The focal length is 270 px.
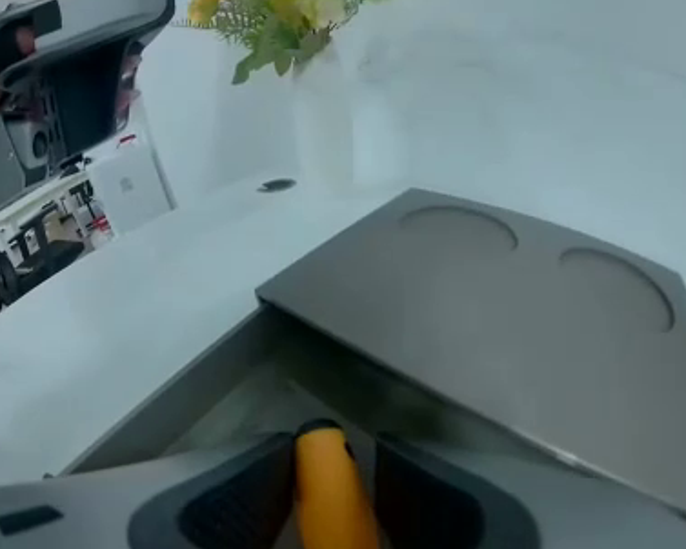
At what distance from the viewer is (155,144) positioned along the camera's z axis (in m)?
0.907

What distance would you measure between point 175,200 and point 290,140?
0.790m

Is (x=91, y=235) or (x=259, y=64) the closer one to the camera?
(x=259, y=64)

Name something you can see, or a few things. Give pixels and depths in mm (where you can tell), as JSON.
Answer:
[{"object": "container", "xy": [534, 319]}, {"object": "screwdriver", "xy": [337, 539], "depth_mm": 75}]

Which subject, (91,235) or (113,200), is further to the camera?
(91,235)

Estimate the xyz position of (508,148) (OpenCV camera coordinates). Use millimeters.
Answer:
(201, -157, 296)

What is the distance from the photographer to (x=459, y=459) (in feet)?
0.236

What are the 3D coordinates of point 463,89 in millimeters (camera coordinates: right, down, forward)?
(147, -229, 294)

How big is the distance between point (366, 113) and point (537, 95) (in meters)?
0.235

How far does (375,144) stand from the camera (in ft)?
1.350

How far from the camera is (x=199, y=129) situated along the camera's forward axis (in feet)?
2.277

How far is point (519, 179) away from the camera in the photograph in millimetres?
306

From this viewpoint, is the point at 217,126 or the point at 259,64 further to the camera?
the point at 217,126

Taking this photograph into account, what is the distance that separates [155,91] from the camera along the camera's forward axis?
0.737 meters

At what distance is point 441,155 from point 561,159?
0.153 m

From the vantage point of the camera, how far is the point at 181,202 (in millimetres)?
1009

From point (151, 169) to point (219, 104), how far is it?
59.6 cm

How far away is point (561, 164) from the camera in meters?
0.263
